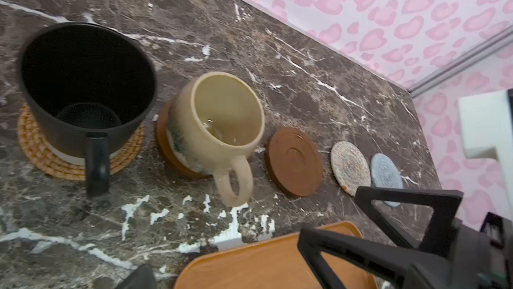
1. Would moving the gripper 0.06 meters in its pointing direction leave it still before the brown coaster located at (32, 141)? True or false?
True.
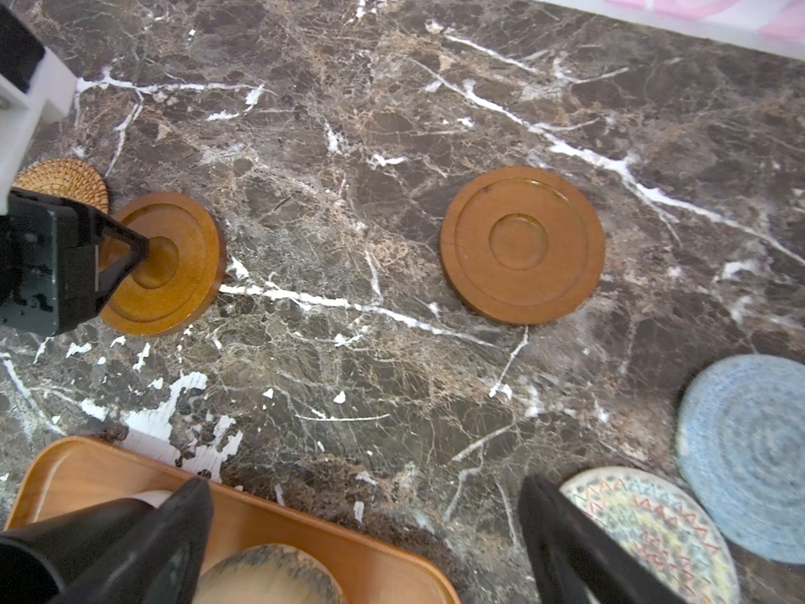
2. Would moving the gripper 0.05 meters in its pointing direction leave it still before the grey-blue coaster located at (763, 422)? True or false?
True.
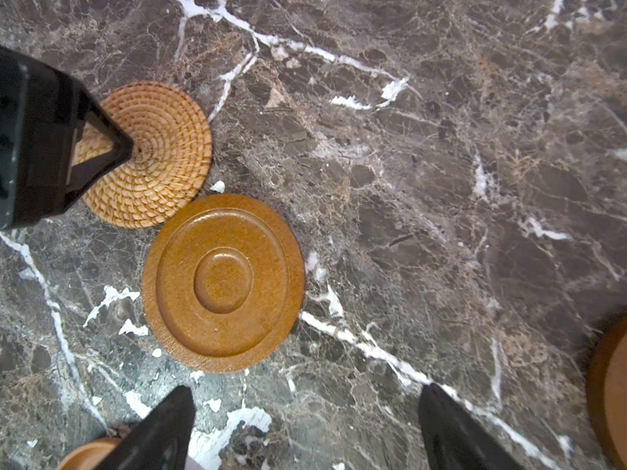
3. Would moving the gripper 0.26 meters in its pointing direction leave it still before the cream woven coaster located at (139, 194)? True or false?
False.
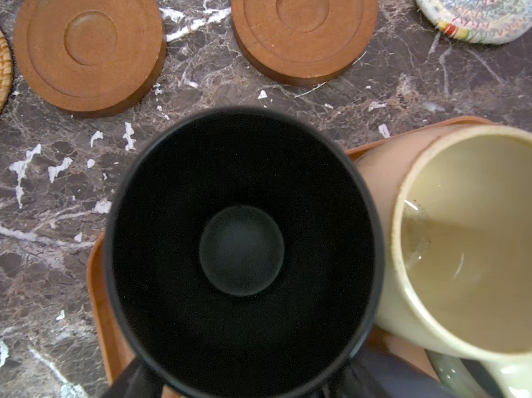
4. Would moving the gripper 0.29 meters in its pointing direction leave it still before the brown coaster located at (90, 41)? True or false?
False.
